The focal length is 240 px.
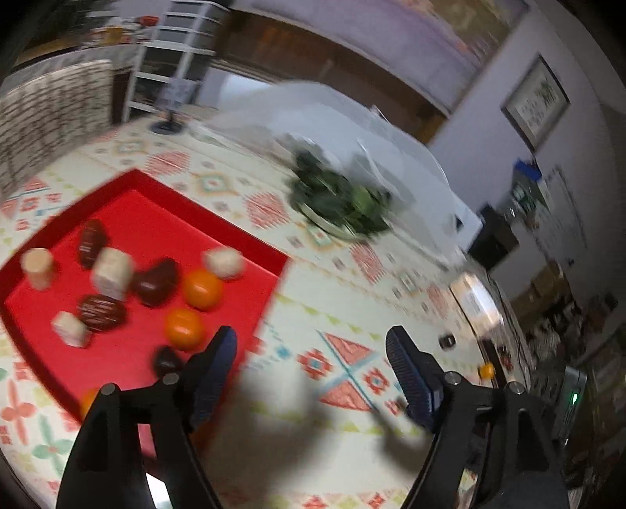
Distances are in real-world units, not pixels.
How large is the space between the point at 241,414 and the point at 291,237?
0.785ft

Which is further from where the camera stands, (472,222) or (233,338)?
(472,222)

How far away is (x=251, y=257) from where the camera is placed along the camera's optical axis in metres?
0.262

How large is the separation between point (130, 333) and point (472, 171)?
1.859 metres

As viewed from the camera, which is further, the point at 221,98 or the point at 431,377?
the point at 221,98

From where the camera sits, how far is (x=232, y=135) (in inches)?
16.75

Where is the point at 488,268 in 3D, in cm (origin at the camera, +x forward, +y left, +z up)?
(149.1, -136.1, -3.0)

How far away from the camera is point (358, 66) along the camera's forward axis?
107.6 cm

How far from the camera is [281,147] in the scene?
457 mm

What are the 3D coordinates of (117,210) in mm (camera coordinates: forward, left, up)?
(207, 228, 63)

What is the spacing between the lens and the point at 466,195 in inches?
56.77

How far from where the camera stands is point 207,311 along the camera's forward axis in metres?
0.200

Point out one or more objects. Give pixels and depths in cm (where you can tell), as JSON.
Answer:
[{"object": "patterned tablecloth", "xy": [352, 313], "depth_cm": 29.7}, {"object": "red tray", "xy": [129, 219], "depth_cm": 21.2}, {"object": "clear dome cover", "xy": [391, 129]}]

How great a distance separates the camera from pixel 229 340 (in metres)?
0.106

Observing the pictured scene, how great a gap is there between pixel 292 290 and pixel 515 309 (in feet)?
10.219

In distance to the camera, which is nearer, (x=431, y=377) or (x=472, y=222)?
(x=431, y=377)

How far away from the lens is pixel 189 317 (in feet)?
0.533

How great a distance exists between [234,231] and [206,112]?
50.6cm
